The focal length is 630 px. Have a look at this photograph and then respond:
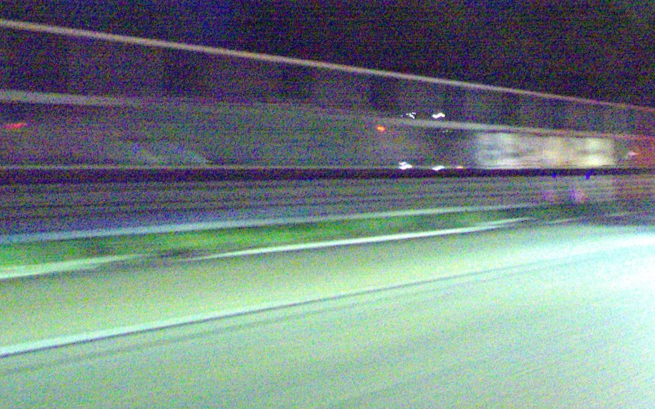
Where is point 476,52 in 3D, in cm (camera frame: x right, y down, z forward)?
(552, -539, 2266)

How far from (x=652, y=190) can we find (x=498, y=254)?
40.3 ft

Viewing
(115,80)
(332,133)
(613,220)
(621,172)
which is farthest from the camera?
(621,172)

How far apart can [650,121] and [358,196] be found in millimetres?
16924

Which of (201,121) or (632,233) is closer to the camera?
(201,121)

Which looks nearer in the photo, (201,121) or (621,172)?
(201,121)

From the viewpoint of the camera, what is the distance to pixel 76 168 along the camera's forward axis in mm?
10713

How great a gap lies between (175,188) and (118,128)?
188 centimetres

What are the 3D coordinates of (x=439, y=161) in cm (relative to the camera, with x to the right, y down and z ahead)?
(292, -106, 1616)

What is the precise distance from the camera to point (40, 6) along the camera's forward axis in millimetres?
10795

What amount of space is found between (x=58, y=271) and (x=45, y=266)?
0.95 feet

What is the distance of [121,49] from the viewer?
36.6 feet

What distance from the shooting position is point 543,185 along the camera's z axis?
52.1 ft

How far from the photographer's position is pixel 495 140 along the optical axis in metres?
17.5

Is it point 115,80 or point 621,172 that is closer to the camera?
point 115,80

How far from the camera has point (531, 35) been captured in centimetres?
2480

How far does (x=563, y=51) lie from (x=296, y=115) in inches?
591

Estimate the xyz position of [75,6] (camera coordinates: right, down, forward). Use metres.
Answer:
(-4.27, -3.25, 10.78)

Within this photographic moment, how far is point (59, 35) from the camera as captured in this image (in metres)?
10.9

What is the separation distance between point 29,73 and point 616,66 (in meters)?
21.9

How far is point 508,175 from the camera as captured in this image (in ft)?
58.2

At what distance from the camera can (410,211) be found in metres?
13.0

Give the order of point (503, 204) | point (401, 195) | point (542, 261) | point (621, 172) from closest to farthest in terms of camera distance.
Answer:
1. point (542, 261)
2. point (401, 195)
3. point (503, 204)
4. point (621, 172)
